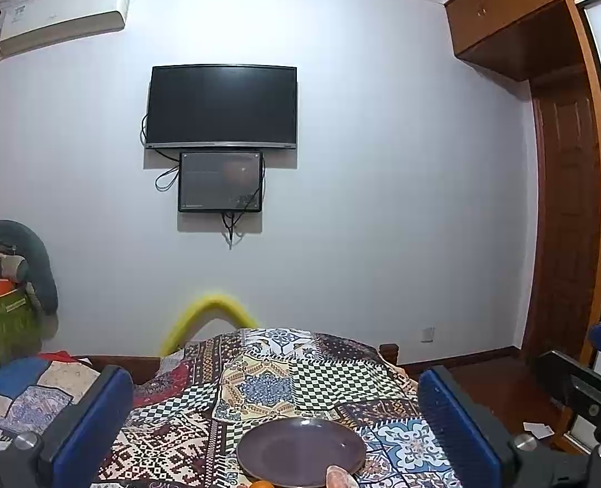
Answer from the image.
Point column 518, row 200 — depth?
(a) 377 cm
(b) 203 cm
(b) 203 cm

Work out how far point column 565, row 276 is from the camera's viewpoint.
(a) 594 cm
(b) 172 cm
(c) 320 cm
(b) 172 cm

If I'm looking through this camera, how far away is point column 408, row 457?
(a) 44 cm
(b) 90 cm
(a) 44 cm

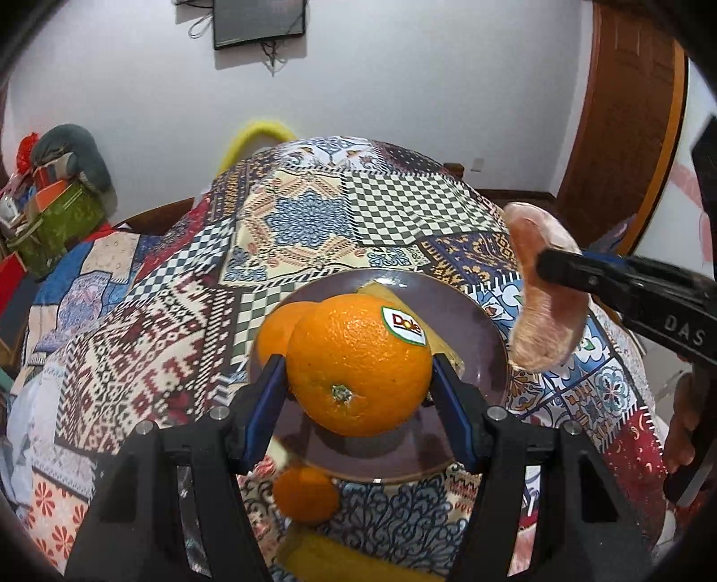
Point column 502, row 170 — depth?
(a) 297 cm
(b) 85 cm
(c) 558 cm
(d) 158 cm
(d) 158 cm

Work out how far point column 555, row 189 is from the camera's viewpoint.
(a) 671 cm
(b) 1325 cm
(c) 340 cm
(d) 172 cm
(d) 172 cm

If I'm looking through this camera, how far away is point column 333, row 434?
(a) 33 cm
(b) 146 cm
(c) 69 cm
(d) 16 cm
(d) 16 cm

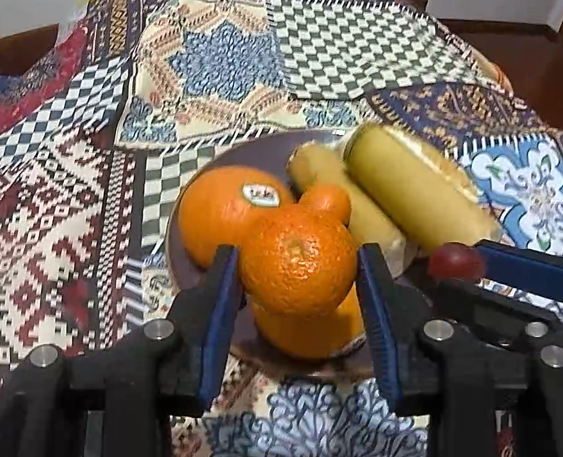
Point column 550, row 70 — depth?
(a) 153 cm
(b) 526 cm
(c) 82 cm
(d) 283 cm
(a) 153 cm

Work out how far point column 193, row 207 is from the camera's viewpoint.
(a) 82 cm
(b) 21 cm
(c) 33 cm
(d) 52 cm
(b) 21 cm

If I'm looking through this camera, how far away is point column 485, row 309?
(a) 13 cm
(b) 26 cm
(a) 13 cm

